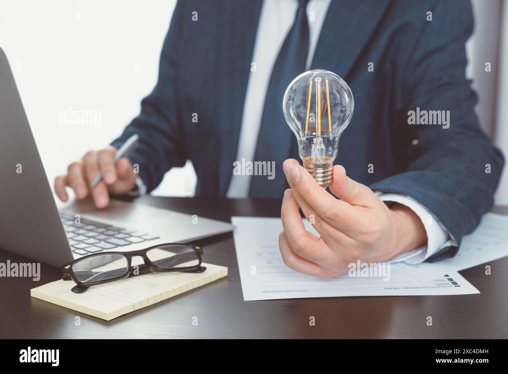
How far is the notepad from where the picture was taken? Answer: Approximately 0.613 metres.
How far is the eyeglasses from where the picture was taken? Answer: Approximately 0.648 metres.
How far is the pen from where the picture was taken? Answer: Approximately 1.054 metres.
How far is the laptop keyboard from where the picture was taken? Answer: Approximately 0.781 metres.
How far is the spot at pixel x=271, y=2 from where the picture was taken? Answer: Approximately 1.304 metres.
